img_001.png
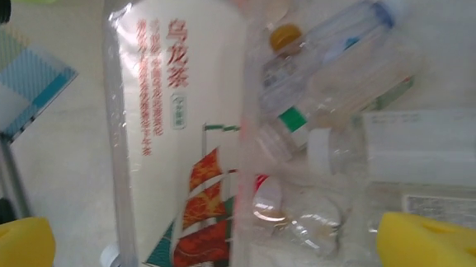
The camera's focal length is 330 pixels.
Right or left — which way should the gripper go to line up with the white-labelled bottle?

right

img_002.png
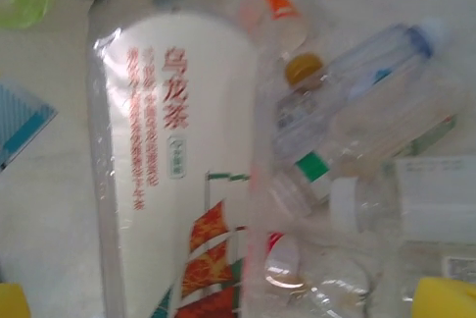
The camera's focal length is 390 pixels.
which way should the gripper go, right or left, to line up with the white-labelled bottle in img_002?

right

